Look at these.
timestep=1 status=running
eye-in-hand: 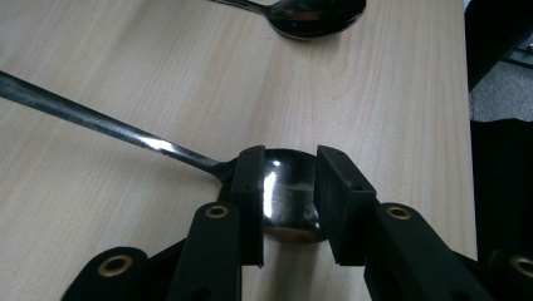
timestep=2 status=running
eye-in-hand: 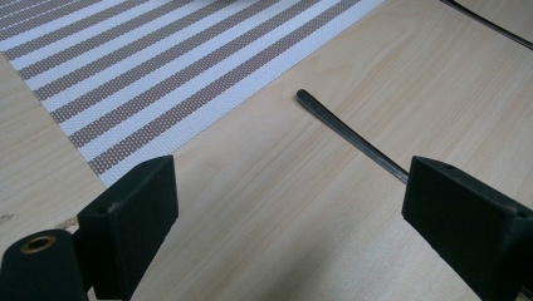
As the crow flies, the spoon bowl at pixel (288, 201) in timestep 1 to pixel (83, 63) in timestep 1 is 0.12m.
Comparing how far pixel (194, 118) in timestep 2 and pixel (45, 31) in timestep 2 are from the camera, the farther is pixel (45, 31) in timestep 2.
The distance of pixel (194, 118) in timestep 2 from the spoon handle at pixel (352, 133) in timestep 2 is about 0.10m.
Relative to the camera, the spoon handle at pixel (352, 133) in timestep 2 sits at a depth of 0.17m.
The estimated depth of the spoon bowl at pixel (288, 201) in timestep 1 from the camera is 0.09m.
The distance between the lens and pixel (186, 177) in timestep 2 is 0.15m.
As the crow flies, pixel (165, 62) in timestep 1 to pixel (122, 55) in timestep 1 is 0.02m.
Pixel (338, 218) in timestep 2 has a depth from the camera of 0.14m.
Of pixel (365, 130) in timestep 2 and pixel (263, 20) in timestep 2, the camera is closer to pixel (365, 130) in timestep 2.
